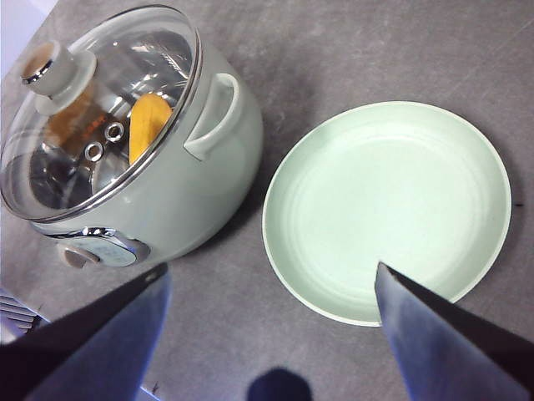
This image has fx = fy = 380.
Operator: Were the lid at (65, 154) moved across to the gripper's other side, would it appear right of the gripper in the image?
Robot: Yes
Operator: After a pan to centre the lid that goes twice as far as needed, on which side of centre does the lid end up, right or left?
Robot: Right
